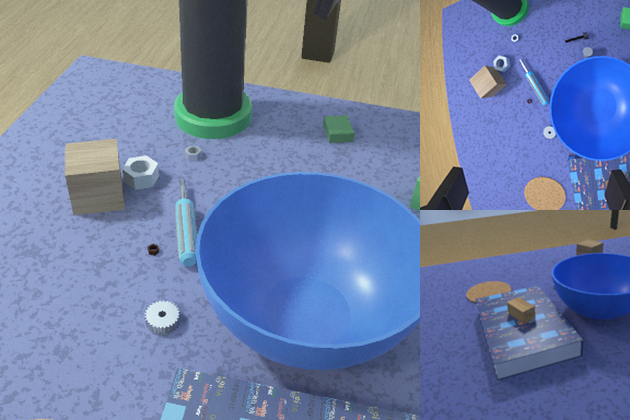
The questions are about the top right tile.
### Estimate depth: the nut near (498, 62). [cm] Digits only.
42

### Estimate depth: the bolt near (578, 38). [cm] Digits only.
36

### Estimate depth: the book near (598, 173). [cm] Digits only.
35

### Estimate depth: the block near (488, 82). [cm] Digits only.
39

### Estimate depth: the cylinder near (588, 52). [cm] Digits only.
34

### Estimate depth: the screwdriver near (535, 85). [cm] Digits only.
39

